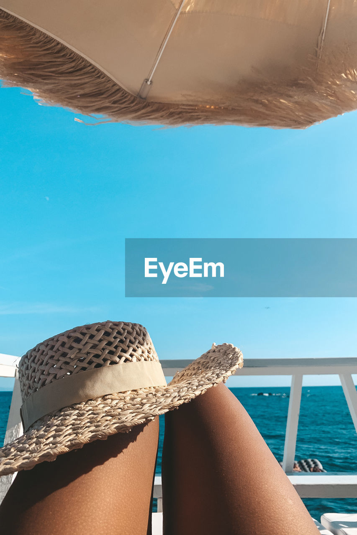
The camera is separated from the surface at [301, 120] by 77.5 centimeters.
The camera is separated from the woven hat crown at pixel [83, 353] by 56.9 centimeters.
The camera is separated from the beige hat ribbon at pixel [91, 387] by 54.4 centimeters.
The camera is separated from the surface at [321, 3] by 75.7 centimeters.
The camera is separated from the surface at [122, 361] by 57.6 centimeters.
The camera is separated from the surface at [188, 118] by 83.2 centimeters.
